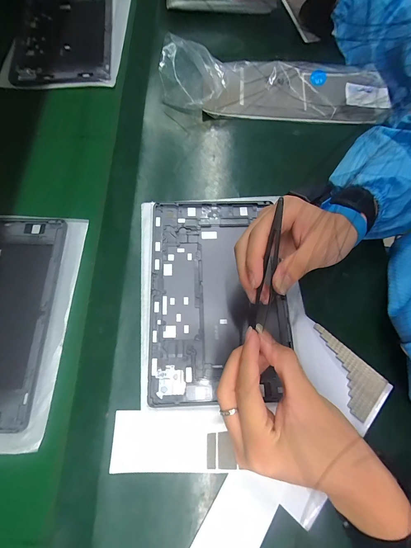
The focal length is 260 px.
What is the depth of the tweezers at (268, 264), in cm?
23.2
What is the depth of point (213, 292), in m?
0.317
